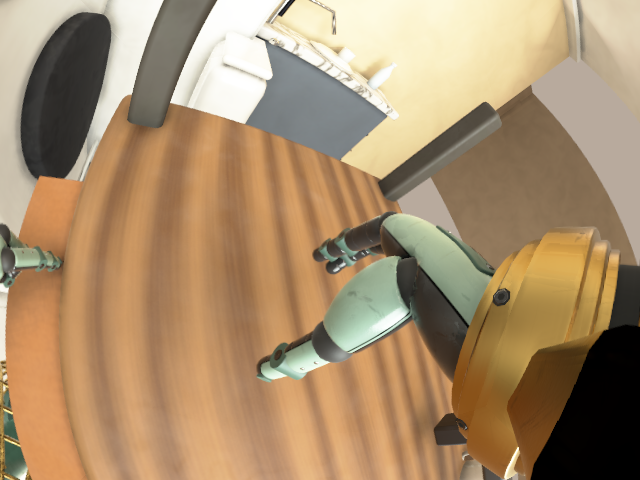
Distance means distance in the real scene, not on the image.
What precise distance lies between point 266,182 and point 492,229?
4.956m

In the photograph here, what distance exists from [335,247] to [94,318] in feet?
0.626

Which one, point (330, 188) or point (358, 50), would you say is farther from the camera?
point (358, 50)

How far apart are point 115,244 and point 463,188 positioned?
213.53 inches

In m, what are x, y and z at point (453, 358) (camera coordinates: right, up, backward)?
(0.034, -0.030, -0.051)

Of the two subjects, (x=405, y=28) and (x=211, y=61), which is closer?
(x=211, y=61)

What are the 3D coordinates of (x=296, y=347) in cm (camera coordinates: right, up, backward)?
(-1.0, -4.6, -9.7)

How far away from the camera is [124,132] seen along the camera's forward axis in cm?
19.9

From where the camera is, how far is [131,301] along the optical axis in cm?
15.0

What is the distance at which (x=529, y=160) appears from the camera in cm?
332.5

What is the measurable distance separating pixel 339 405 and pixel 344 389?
0.020 meters

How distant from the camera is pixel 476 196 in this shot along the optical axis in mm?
4213

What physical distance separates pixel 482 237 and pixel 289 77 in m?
4.615

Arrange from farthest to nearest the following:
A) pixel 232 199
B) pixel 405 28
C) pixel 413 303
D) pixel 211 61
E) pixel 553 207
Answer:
pixel 553 207 > pixel 405 28 > pixel 211 61 > pixel 232 199 > pixel 413 303

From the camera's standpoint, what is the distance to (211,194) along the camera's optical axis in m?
0.248

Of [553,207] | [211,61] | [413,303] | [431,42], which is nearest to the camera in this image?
[413,303]

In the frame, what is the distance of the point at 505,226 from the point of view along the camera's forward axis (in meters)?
3.724

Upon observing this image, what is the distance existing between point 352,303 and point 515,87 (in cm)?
247.4

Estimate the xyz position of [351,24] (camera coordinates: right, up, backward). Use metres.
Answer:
(0.160, 1.097, -0.906)

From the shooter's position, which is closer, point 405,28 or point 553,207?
point 405,28

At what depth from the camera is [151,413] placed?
0.118 metres

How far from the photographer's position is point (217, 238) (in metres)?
0.230

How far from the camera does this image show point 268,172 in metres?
0.325
